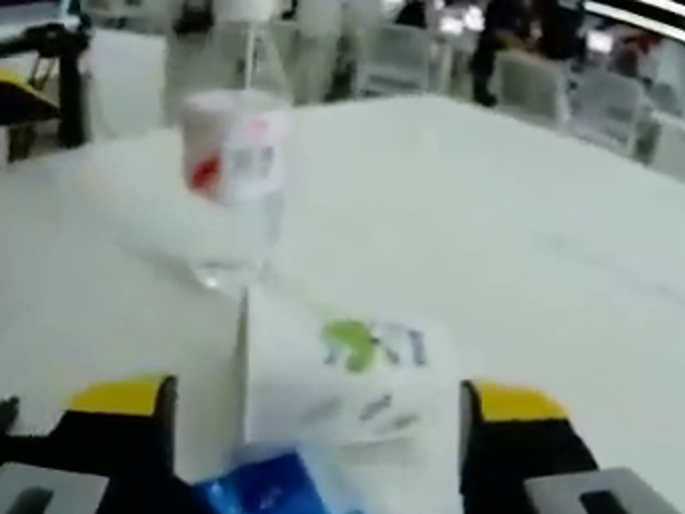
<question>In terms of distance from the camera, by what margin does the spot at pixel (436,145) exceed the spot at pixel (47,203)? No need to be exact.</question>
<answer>roughly 292 millimeters</answer>
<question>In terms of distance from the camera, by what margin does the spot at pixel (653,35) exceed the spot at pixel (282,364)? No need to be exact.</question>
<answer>roughly 3246 millimeters</answer>
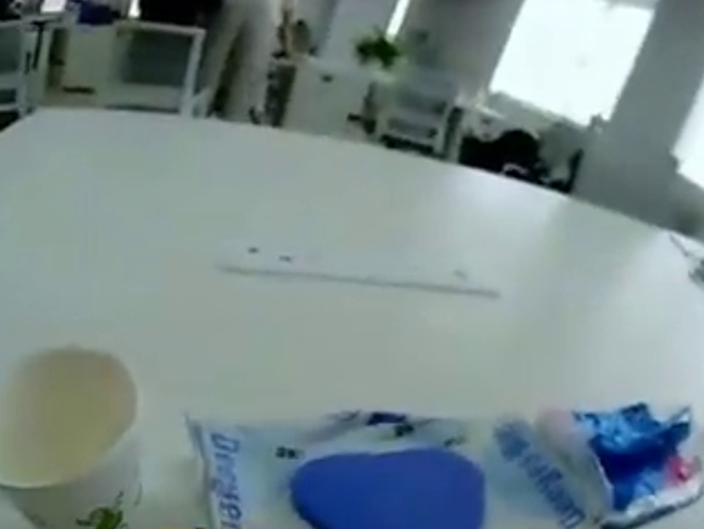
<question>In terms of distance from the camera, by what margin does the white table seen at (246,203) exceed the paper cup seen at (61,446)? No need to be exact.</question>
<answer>roughly 408 millimeters</answer>
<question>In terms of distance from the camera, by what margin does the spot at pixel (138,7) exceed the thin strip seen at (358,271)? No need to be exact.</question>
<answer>roughly 1845 millimeters</answer>
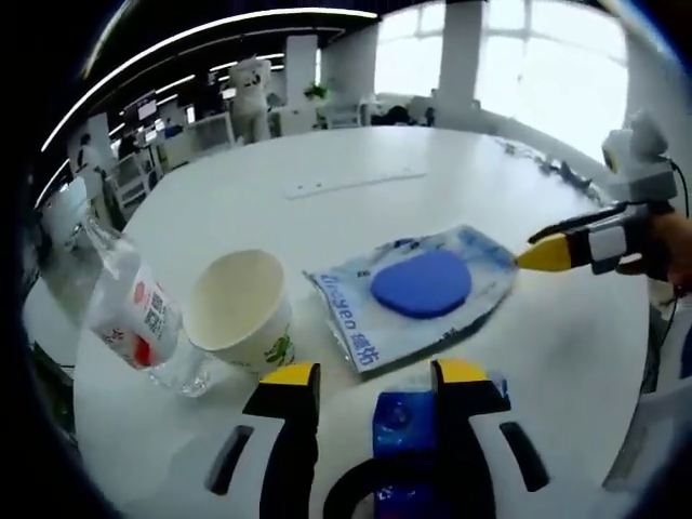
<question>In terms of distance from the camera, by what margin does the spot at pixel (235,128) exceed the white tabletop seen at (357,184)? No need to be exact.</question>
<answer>roughly 1375 millimeters</answer>
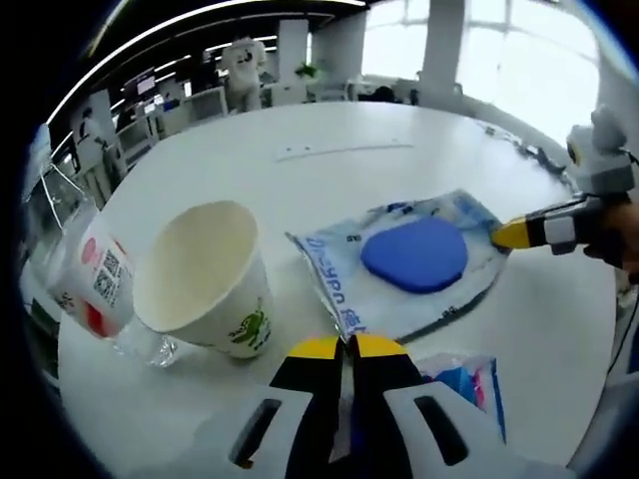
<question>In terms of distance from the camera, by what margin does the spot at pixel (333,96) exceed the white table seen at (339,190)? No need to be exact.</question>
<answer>roughly 2311 millimeters</answer>
